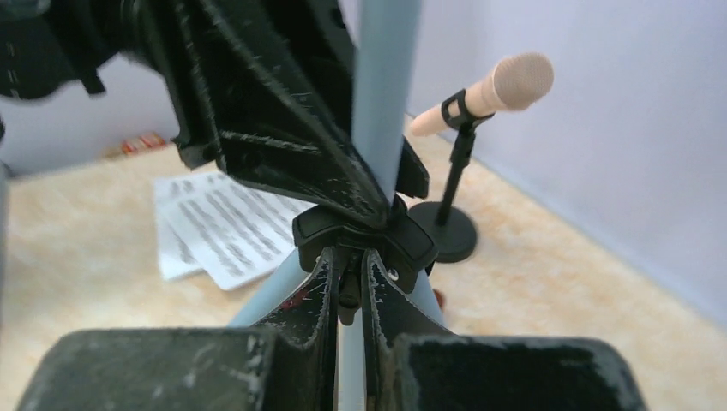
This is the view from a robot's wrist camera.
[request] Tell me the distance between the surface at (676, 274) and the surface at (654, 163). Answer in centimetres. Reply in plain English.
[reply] That's roughly 15.1 cm.
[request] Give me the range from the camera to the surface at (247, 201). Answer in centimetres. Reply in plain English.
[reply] That's 56.0 cm.
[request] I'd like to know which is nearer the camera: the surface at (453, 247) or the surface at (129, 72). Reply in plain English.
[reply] Pretty sure it's the surface at (453, 247).
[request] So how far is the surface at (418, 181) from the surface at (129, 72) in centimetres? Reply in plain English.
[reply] About 66.2 cm apart.
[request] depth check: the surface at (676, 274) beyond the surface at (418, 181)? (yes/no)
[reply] yes
